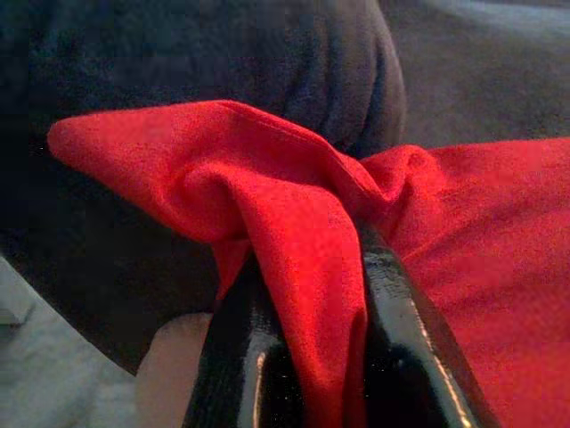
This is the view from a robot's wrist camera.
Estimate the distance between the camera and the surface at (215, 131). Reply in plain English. Maybe 8.2 cm.
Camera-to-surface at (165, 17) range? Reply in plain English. Approximately 11.1 cm.
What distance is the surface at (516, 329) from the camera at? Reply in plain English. Close to 8.1 cm.
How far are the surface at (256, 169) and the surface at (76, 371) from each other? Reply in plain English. roughly 62.6 cm
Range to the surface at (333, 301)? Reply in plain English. Close to 6.0 cm.
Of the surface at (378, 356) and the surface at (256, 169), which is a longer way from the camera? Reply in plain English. The surface at (256, 169), it's more distant.
